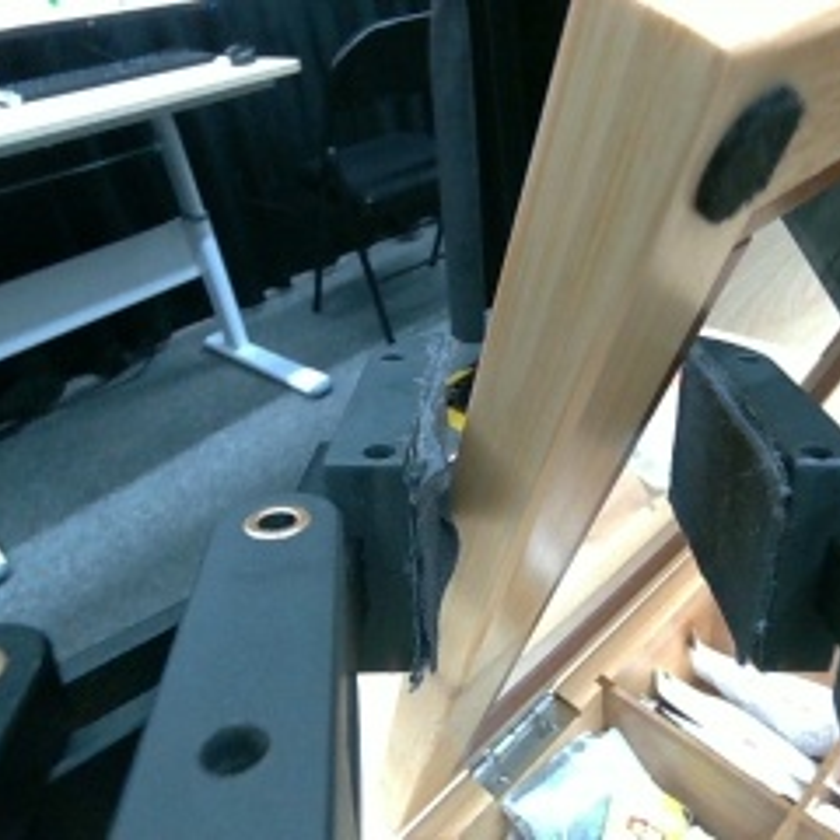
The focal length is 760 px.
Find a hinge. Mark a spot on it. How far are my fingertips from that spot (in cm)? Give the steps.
Where the fingertips would meet: pixel (578, 434), depth ≈ 11.2 cm
Hinge: pixel (519, 747), depth ≈ 23.9 cm
Forward = object depth - fingertip depth = 23.9 - 11.2 = 12.7 cm
Right of the fingertips ≈ -0.7 cm
Down from the fingertips ≈ 10.1 cm
Distance = sqrt(forward^2 + right^2 + down^2) = sqrt(12.7^2 + (-0.7)^2 + 10.1^2) = 16.2 cm
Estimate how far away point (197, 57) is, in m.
1.67
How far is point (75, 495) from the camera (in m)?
1.61
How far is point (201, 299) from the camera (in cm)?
225.6
